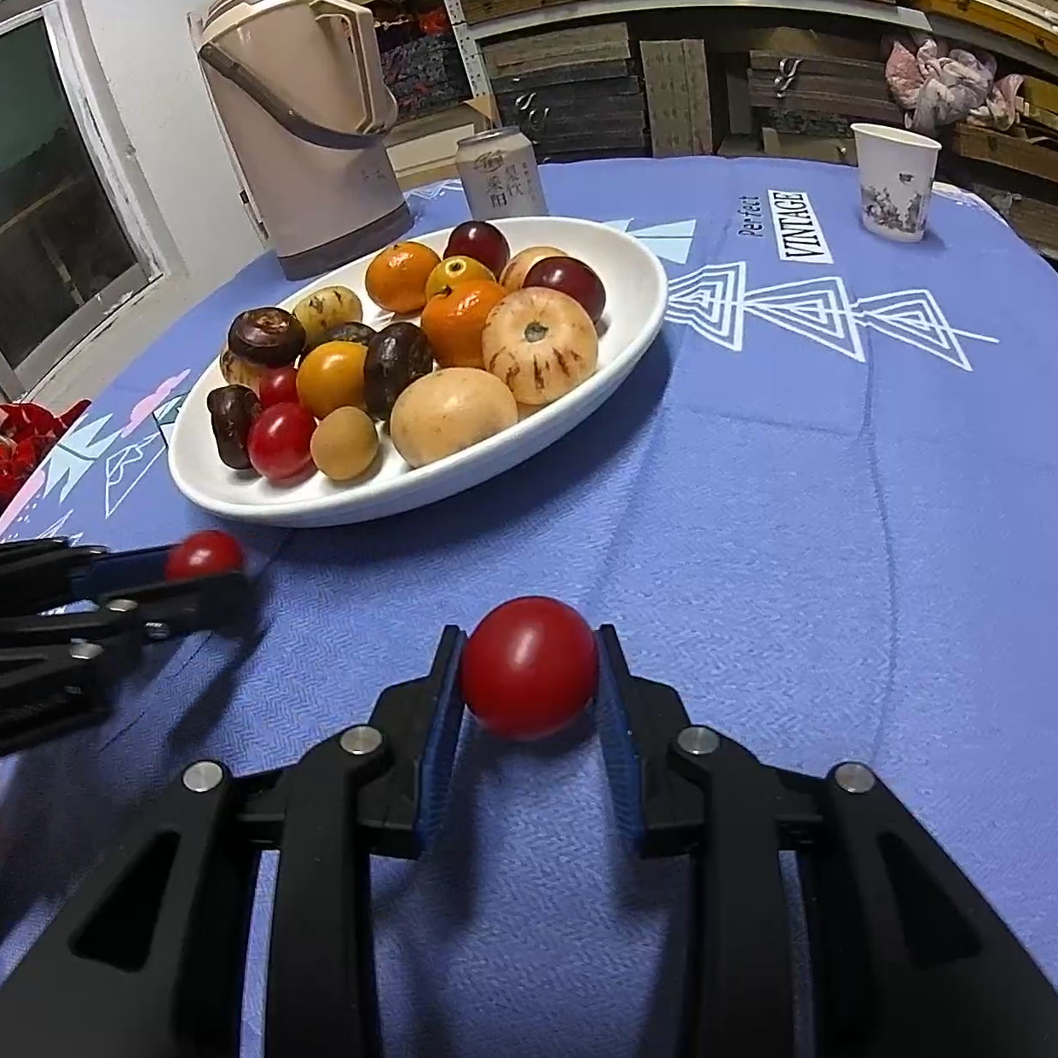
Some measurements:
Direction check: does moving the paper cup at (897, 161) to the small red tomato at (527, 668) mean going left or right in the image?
Left
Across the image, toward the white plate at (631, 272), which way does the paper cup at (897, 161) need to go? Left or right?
Left
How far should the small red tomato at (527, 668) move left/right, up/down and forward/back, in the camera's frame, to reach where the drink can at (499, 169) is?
0.9 inches to the left, 11.8 inches up, 9.8 inches forward
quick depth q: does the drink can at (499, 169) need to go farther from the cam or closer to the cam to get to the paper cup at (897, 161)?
Closer
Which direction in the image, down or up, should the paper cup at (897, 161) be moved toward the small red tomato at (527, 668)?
Down
